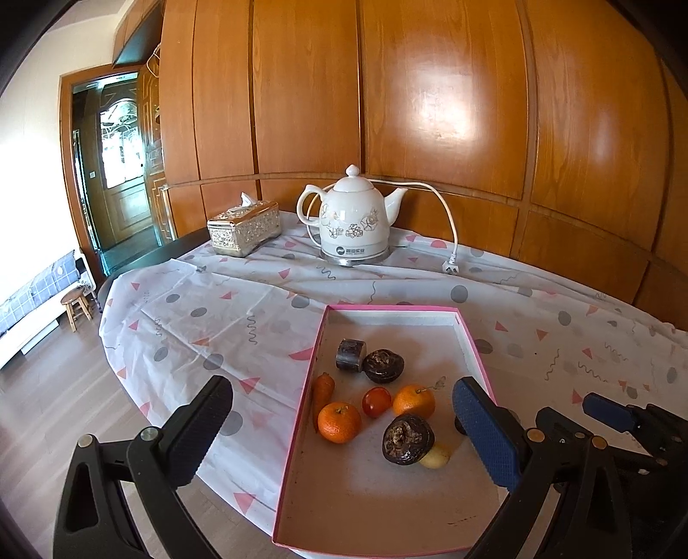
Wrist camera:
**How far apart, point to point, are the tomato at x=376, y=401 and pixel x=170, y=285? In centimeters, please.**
51.5 cm

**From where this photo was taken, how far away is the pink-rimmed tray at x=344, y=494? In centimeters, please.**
17.9 cm

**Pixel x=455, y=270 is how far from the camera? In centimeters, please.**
48.0 cm

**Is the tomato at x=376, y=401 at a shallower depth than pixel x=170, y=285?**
Yes

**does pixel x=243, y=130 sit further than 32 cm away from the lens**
Yes

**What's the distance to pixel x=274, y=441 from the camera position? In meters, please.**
0.226 m

